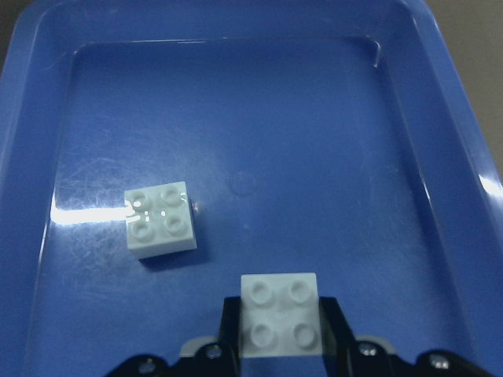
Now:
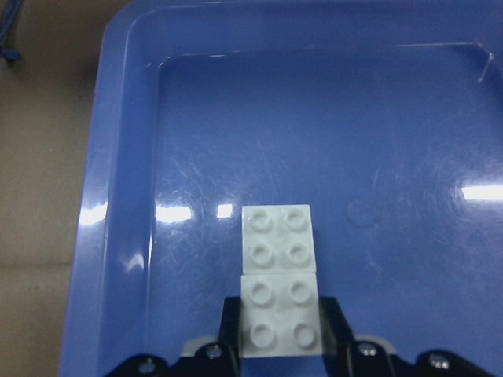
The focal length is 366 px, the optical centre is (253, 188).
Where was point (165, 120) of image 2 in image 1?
[75, 102]
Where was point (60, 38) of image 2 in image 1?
out of view
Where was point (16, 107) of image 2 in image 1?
out of view
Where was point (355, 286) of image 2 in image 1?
[227, 245]
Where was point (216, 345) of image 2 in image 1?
on the gripper
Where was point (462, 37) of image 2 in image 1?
[355, 29]
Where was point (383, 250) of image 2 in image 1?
[256, 214]
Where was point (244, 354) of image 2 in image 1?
on the gripper
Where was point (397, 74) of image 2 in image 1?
[292, 62]
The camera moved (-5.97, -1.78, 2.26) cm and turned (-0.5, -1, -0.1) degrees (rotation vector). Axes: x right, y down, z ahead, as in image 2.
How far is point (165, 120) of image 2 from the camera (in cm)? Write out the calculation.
In image 1: (75, 102)
Lens distortion: small
Without the rotation = (75, 102) rotated by (0.5, 1, 0.1) degrees = (83, 99)
Parallax in x = 83 - 165 = -82 px
Pixels from centre = 83 - 253 = -170 px
Depth = (focal length * move right - pixels from centre * move ahead) / parallax = (366 * (-5.97) - (-170) * 2.26) / (-82) = (-2185.02 - (-384.2)) / (-82) = -1800.82 / (-82) = 22.0 cm
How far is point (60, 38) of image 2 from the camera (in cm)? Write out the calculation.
In image 1: out of view, so can't triangulate
Estimated depth: about 24.5 cm
